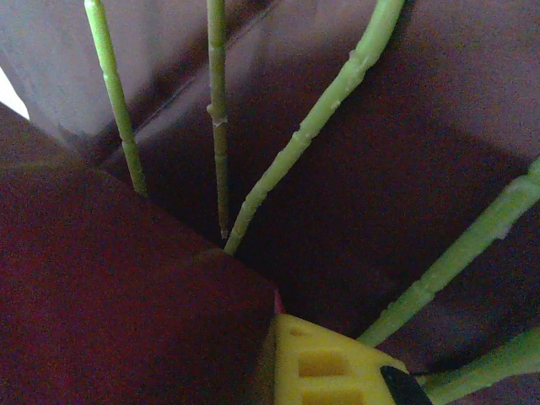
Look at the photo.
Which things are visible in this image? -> Several green jointed stems, a yellow object with rectangular recesses and a black part, and dark reddish-brown surfaces are visible.
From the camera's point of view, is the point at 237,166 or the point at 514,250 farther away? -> point at 237,166
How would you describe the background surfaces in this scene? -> The background consists of dimly lit, smooth, dark reddish-brown surfaces, with a paler area towards the upper left.
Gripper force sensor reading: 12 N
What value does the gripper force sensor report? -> 12 N
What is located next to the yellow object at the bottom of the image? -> Green jointed stems are next to the yellow object, on its right side.
